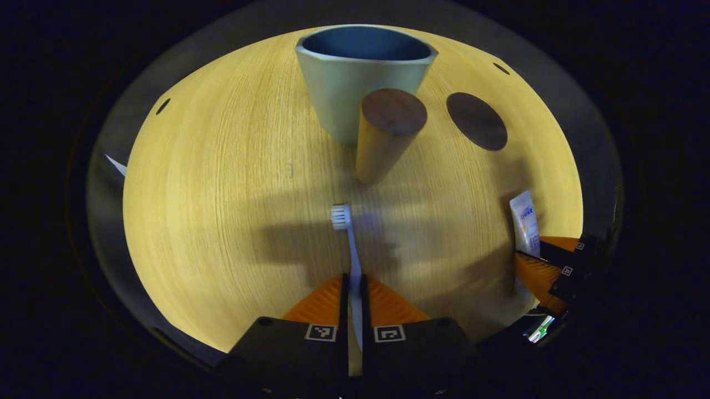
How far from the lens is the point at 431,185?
0.160 metres

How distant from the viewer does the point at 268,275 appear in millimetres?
148

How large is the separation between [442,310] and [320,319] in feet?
0.511

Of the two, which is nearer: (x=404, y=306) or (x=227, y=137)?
(x=404, y=306)

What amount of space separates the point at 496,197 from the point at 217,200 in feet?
1.030

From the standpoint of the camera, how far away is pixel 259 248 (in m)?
0.149

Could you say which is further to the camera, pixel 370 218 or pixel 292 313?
pixel 370 218

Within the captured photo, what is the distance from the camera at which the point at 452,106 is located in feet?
0.557

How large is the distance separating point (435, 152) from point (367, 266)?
0.476 feet

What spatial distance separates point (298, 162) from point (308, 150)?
16mm

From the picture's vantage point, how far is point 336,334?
0.063 metres

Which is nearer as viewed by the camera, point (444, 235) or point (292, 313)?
point (292, 313)

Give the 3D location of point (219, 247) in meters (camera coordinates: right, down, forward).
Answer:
(-0.140, 0.053, 0.141)

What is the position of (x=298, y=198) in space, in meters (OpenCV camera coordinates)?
(-0.050, -0.004, 0.155)

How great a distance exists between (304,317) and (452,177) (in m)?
0.186

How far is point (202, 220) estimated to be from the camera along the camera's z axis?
143 millimetres

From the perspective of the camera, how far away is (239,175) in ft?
0.492

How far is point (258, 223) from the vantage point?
15.1cm

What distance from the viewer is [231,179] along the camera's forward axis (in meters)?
0.149

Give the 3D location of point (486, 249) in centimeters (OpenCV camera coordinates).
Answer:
(15.4, 6.1, 15.6)

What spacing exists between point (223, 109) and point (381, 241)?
10.64 inches
